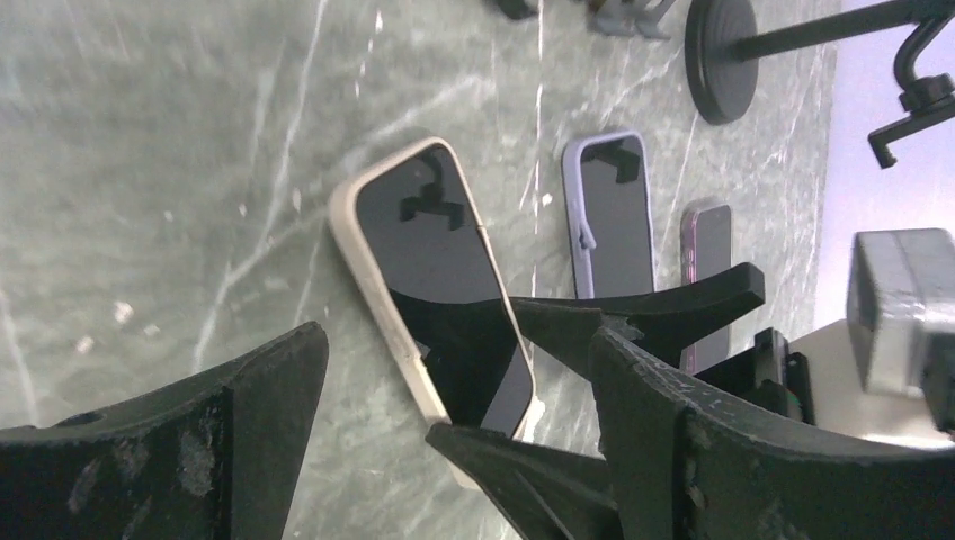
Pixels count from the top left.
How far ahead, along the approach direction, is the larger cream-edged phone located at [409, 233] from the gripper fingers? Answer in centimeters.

It's 5.7 cm.

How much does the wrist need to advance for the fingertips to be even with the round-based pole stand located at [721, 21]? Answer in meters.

Around 0.311 m forward.

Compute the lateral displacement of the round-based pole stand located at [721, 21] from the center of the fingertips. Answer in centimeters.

19.4 cm to the right.

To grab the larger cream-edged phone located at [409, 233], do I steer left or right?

Left for the larger cream-edged phone located at [409, 233].

